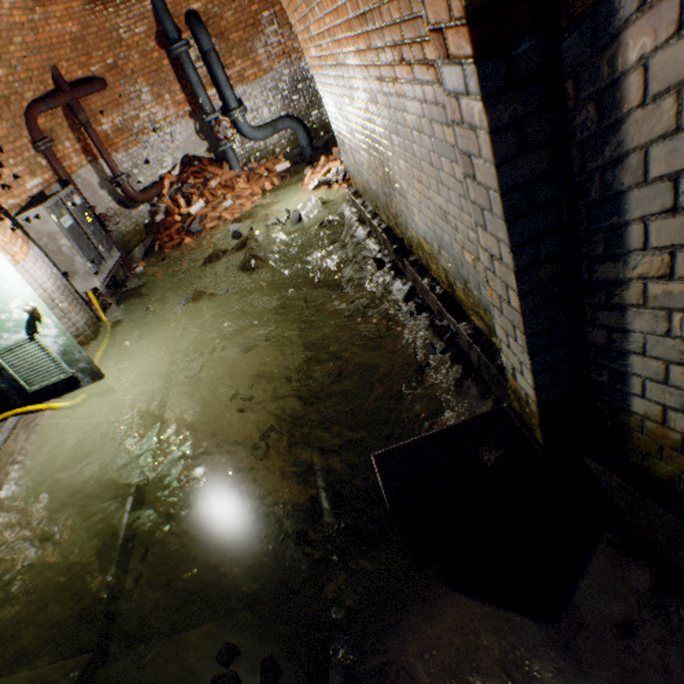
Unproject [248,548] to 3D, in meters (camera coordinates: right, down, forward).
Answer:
(-0.68, 1.48, 3.13)

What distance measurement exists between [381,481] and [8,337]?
452 centimetres

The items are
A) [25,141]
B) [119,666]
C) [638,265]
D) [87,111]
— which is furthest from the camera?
[87,111]

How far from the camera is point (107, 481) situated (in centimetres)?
399

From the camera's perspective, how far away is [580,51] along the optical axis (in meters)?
1.10

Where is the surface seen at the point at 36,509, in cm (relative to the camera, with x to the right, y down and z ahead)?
(-278, 152, 379)

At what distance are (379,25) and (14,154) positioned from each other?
6.43 metres

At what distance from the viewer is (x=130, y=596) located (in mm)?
3125

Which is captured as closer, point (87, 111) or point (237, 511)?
point (237, 511)

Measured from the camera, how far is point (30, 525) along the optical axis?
366cm

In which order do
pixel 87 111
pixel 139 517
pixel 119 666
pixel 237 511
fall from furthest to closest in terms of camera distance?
pixel 87 111 > pixel 139 517 > pixel 237 511 > pixel 119 666

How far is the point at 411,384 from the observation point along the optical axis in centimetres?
345

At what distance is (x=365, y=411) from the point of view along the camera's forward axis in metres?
3.57

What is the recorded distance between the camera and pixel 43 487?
3989 mm

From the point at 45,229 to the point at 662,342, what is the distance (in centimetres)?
691

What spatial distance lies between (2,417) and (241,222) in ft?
15.9

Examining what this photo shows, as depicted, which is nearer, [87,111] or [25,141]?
[25,141]

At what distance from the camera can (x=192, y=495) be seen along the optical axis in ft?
12.2

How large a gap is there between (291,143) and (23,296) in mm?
7682

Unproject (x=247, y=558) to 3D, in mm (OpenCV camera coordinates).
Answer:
(-676, 1523, 3070)

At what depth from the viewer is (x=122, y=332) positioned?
20.1 feet

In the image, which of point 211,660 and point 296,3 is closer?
point 211,660

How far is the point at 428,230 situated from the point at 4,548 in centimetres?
427
